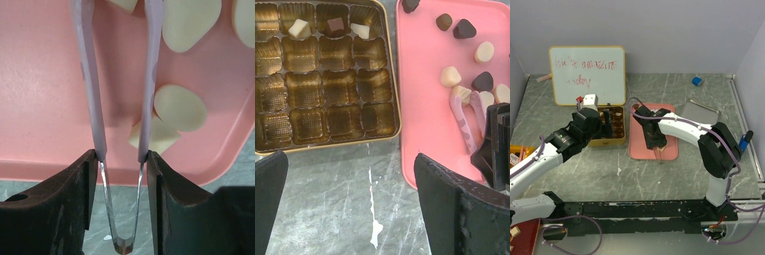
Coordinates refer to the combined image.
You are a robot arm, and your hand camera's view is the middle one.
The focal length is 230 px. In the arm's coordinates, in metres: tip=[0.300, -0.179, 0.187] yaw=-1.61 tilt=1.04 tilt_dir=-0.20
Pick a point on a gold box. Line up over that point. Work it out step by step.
Gold box: at (304, 90)
Spot straight below the gripper: (321, 157)
Gap right in the image ~ -0.025 m
Gap up in the image ~ 0.088 m
Image right, in the arm's axes = (cos(yaw), sin(yaw)) = (cos(-1.61), sin(-1.61)) = (-0.039, -0.999)
Image up, in the arm's axes = (-sin(yaw), cos(yaw)) = (0.999, -0.039)
Move = gap right * image right + gap up * image up = -0.025 * (-0.039, -0.999) + 0.088 * (0.999, -0.039) = (0.089, 0.022) m
Target = tip + move = (0.300, -0.179) + (0.089, 0.022) = (0.389, -0.157) m
Length of the move = sqrt(0.089**2 + 0.022**2) = 0.092 m
Lined up before the move (within 0.02 m)? 0.092 >= 0.02, so no
